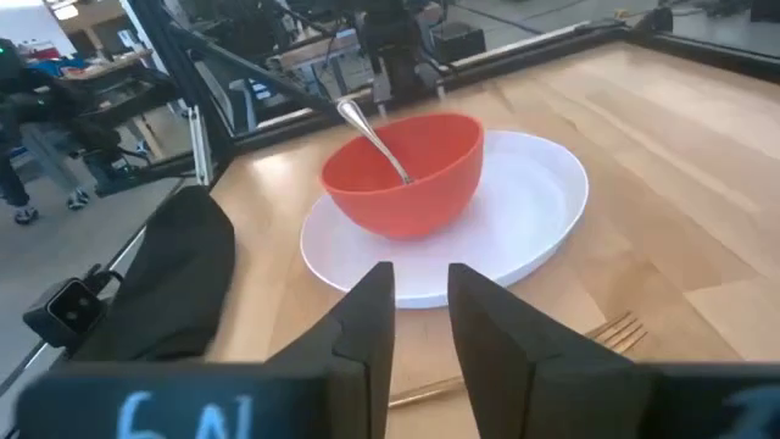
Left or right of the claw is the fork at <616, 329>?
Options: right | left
right
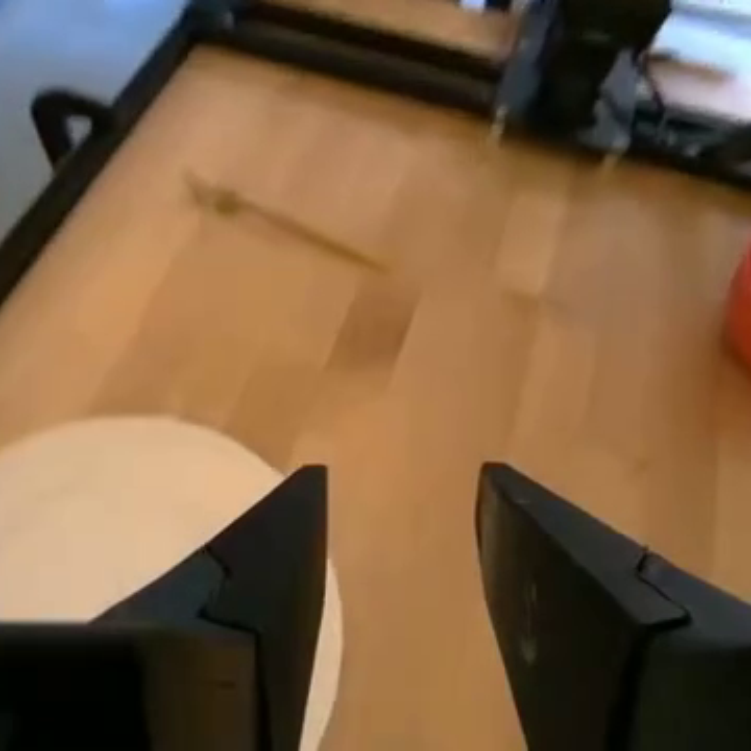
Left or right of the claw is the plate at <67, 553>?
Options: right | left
left
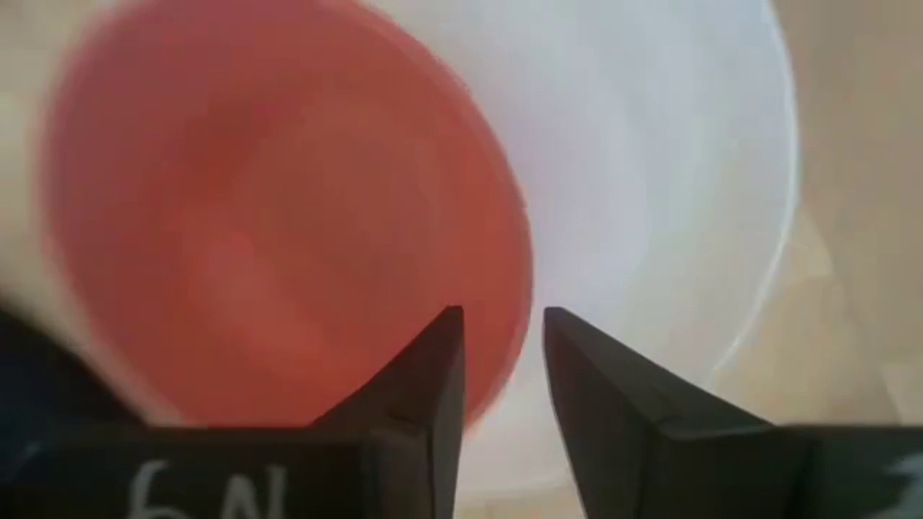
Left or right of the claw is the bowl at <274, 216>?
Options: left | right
left
